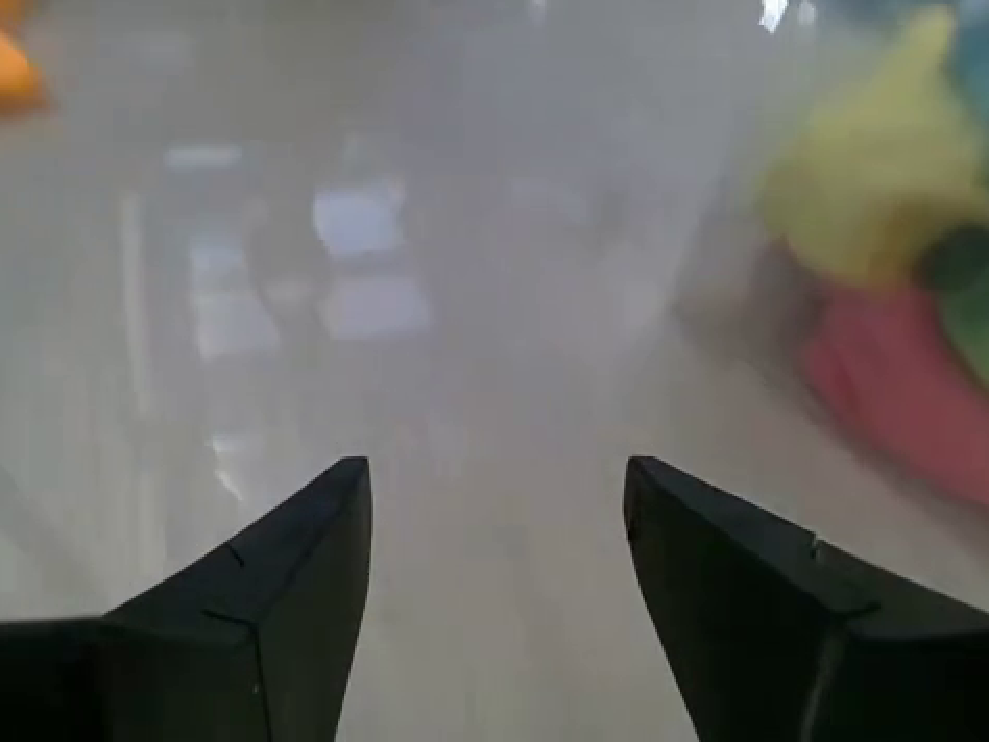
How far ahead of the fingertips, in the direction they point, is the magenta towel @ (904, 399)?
Approximately 10.1 cm.
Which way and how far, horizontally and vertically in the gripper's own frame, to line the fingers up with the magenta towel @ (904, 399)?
It's 13.6 cm right and 2.8 cm down in the gripper's frame.
